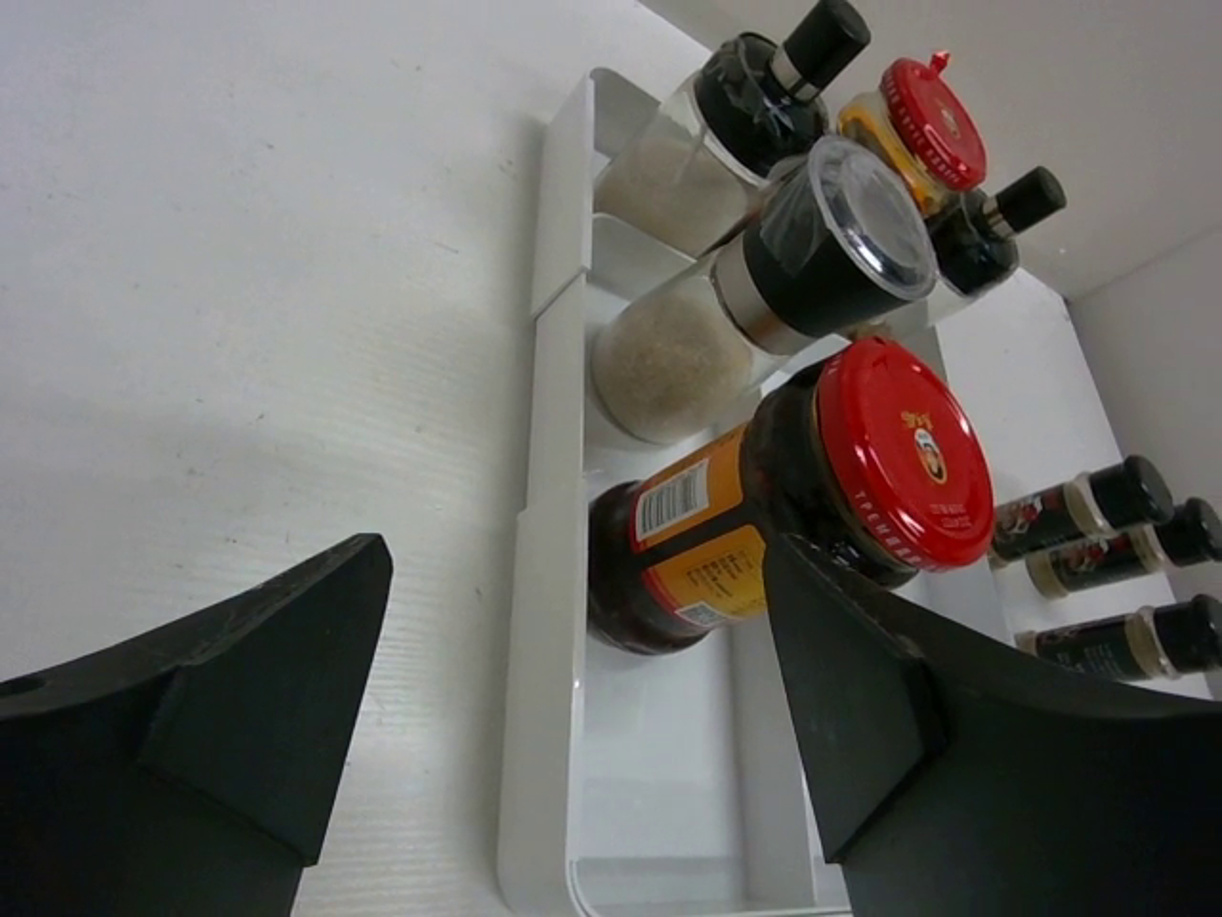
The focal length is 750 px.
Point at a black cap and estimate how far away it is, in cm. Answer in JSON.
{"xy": [1131, 491], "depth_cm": 40.1}
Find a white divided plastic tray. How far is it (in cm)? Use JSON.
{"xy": [655, 801], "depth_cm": 27.0}
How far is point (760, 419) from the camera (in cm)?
20.8
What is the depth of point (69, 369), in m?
0.21
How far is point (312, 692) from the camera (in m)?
0.11
